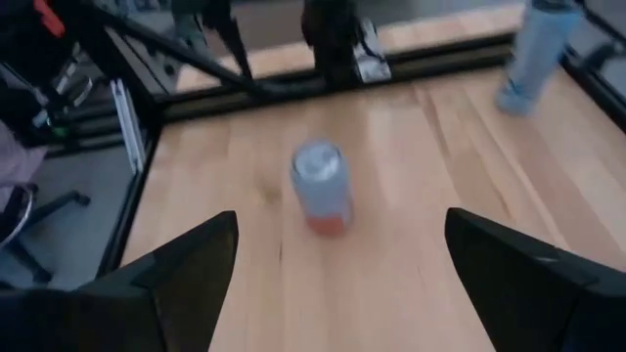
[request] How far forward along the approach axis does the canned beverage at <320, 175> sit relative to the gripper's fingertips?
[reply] approx. 20.8 centimeters
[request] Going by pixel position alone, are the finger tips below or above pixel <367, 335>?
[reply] above
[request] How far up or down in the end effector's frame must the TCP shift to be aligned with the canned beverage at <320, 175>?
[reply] 5.7 centimeters down
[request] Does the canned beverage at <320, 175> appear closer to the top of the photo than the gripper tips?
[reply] yes
